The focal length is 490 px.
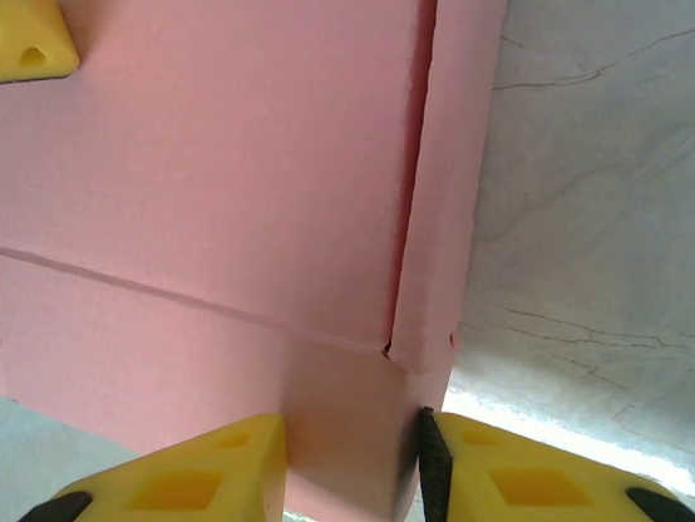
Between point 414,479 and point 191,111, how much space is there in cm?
8.6

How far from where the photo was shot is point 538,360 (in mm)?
110

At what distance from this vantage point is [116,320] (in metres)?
0.112

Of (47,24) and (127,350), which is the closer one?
(47,24)

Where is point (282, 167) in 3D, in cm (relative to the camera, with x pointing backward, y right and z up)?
(-9.0, -1.2, 1.7)

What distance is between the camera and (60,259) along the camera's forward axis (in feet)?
0.386

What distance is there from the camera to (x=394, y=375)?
0.282 ft

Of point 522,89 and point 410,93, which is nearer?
point 410,93

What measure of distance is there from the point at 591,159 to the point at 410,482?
0.238 feet

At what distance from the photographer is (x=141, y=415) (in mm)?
114

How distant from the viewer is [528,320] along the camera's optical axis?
109 mm

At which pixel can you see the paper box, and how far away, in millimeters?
(203, 163), 97 millimeters

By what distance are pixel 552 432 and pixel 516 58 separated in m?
0.082

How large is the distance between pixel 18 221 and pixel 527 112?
4.84 inches

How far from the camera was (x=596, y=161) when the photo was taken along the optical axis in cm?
9.7

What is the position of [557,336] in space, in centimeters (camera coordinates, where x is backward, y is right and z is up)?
(-10.7, 4.6, -1.6)

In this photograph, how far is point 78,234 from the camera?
0.114 metres
